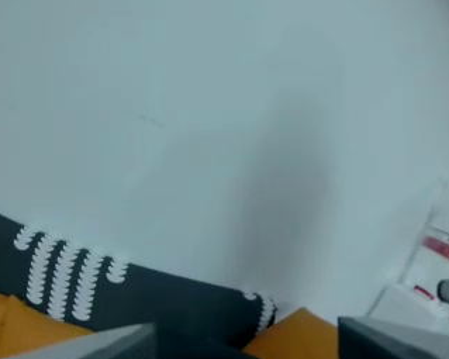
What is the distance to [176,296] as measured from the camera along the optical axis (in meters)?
0.528

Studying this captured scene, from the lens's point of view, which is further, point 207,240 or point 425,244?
point 425,244

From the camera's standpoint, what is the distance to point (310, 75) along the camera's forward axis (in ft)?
1.966

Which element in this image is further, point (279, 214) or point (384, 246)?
point (384, 246)

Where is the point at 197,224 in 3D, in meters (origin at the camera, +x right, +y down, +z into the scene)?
(-0.074, 0.122, 0.573)

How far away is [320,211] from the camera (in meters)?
0.661

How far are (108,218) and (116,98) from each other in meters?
0.300

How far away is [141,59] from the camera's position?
49.7 cm

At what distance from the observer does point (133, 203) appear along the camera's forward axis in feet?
1.736

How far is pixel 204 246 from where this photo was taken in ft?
1.918

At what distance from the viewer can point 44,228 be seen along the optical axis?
47.9 cm

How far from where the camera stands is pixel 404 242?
80.9 centimetres

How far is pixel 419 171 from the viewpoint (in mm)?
765

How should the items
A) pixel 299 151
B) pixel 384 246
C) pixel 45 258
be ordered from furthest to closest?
pixel 384 246
pixel 299 151
pixel 45 258

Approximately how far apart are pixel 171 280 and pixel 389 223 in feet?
2.944

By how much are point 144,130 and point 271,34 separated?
435mm

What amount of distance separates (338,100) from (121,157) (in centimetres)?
65.5

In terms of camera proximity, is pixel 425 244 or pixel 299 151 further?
pixel 425 244

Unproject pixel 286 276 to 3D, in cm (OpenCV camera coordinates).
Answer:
(21.4, 33.2, 66.1)

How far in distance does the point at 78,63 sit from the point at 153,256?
21.18 inches

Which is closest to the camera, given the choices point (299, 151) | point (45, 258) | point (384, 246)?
point (45, 258)

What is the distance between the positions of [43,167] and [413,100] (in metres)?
1.304

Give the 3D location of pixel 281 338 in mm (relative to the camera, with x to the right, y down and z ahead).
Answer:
(162, 458, 495)
